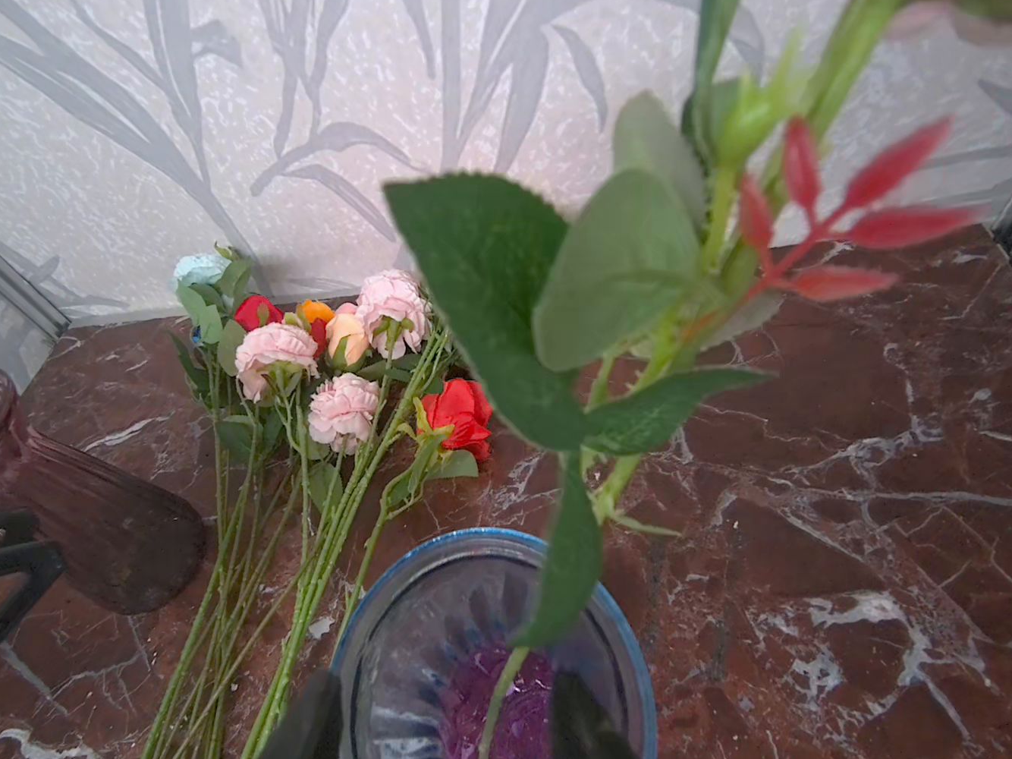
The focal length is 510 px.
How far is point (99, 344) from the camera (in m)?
0.735
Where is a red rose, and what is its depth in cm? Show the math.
Position in the image: (460, 407)
Endpoints: (446, 384), (480, 459)
Apparent size = sqrt((480 - 446)**2 + (459 - 384)**2) = 82 px
Actual size ~ 6.9 cm
Distance from the camera = focal length * actual size / apparent size = 510 * 6.9 / 82 = 42.9 cm
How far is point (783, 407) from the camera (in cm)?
41.4
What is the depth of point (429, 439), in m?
0.436
